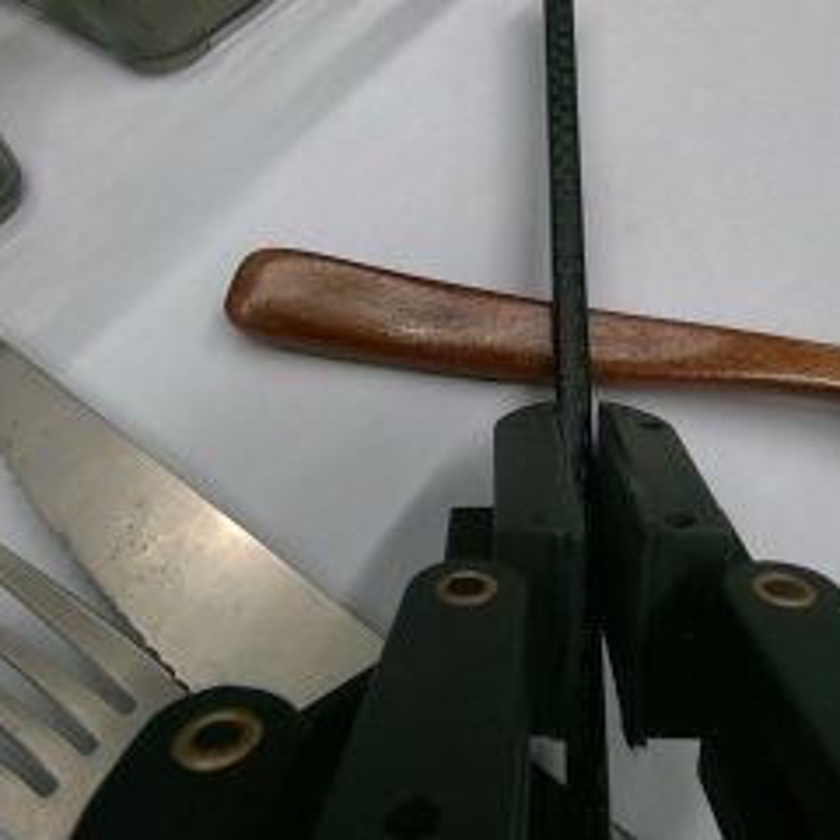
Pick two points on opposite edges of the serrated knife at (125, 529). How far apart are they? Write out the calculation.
Real size ≈ 1.6 cm
Edges: (92, 572), (170, 473)
Apparent size = √((170 - 92)² + (572 - 473)²) = 126 px
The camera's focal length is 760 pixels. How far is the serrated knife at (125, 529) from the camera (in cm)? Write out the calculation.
Distance from the camera = focal length · real size / apparent size = 760 · 1.6 / 126 = 9.7 cm
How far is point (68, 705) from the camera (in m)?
0.10
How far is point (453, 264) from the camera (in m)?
0.14
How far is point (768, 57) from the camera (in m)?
0.17
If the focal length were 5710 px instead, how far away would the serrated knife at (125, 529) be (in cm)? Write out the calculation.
Distance from the camera = focal length · real size / apparent size = 5710 · 1.6 / 126 = 72.5 cm
